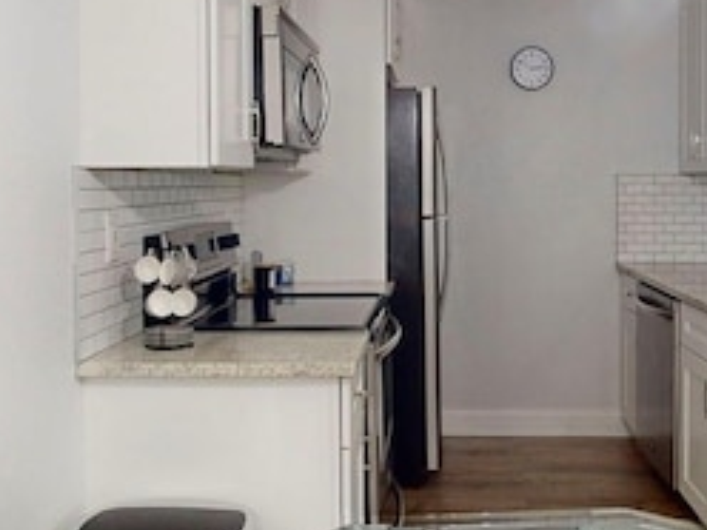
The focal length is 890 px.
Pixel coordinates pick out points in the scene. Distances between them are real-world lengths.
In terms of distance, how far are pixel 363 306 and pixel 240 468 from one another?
992 mm

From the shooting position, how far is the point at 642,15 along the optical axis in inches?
178

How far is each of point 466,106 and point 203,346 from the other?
2.69 metres

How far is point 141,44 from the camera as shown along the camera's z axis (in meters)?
2.15

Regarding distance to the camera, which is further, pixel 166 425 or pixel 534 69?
pixel 534 69

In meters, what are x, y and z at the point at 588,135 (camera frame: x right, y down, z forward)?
(1.26, -0.70, 4.62)

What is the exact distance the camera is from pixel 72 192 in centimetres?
215

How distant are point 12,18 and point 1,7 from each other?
0.05 m

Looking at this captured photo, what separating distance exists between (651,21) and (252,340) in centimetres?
315

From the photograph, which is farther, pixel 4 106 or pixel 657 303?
pixel 657 303

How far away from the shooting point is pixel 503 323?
186 inches

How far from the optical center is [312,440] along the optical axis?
2176 mm

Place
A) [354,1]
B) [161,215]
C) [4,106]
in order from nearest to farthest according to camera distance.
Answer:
[4,106] < [161,215] < [354,1]

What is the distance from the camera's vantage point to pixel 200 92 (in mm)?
2163

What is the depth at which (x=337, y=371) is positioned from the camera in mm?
2111

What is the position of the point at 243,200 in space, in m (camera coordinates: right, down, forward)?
(-0.46, -0.28, 3.85)

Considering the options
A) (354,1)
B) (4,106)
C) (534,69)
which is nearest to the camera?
(4,106)

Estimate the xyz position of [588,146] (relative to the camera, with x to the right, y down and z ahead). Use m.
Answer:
(1.26, -0.63, 4.62)

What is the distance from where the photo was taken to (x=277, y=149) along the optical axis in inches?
110

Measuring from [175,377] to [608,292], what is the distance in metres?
3.04

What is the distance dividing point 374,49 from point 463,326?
1646mm

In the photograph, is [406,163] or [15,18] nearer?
[15,18]

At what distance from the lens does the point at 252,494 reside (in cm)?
220
